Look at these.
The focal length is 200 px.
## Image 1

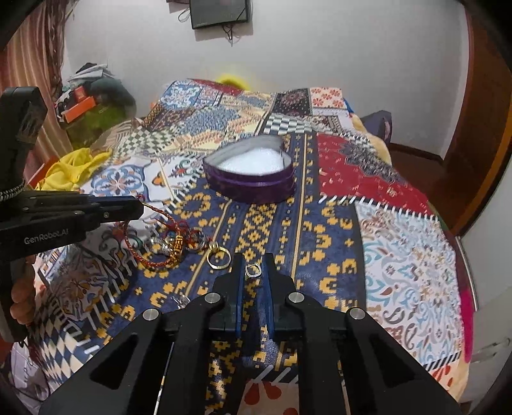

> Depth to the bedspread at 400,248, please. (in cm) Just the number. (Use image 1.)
12.6
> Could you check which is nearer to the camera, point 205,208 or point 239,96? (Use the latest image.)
point 205,208
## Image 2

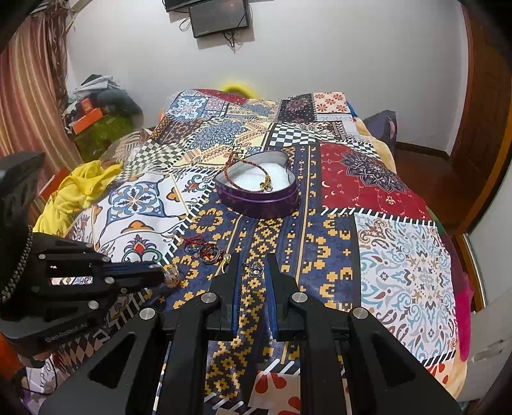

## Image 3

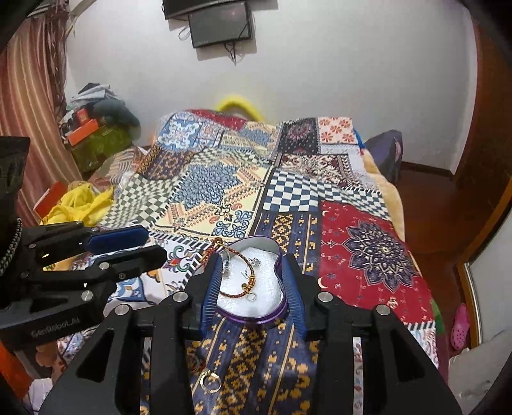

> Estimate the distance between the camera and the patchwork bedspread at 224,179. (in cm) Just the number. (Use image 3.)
36.1
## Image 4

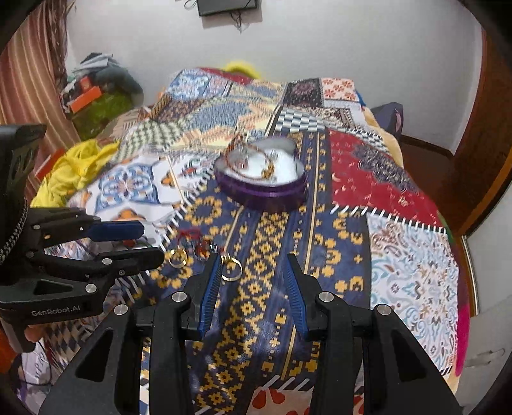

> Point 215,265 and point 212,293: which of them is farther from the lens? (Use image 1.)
point 215,265
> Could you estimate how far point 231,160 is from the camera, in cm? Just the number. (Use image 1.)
22.4
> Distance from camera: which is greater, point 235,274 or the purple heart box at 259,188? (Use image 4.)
purple heart box at 259,188
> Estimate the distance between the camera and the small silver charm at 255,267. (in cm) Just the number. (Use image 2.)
17.1
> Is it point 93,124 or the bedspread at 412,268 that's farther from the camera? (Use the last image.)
point 93,124
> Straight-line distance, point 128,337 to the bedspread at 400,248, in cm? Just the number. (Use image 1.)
18.5
